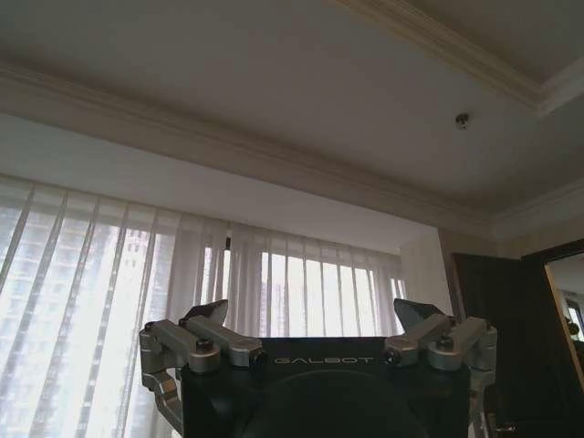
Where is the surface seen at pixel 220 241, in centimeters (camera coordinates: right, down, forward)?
(-55.9, 14.6, 275.6)

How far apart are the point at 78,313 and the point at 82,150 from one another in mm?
987

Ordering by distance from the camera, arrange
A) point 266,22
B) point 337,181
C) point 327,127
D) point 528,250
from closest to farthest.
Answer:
1. point 266,22
2. point 327,127
3. point 337,181
4. point 528,250

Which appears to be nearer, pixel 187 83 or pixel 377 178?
pixel 187 83

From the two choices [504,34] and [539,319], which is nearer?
[504,34]

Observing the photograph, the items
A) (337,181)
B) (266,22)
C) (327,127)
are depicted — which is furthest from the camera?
(337,181)

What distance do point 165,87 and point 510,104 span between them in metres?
1.72

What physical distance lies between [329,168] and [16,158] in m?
1.76

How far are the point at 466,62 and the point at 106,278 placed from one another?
2331 millimetres

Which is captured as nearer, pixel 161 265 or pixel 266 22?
pixel 266 22

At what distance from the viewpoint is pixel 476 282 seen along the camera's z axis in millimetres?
2414

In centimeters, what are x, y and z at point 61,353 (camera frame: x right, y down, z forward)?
(-131.3, 74.5, 201.8)

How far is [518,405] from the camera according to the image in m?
2.15

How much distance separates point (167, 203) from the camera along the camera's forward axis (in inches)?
94.69

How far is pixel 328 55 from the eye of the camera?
1.55 m

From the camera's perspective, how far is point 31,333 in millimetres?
1985

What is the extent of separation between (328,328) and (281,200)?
1226 millimetres

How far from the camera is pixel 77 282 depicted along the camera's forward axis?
2.18 metres

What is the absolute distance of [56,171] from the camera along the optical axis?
202.8cm

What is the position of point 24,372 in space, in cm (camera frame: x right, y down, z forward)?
(-144.4, 80.8, 191.3)

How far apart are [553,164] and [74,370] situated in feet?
10.40

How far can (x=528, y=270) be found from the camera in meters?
2.60

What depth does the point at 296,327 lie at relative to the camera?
2.79 metres
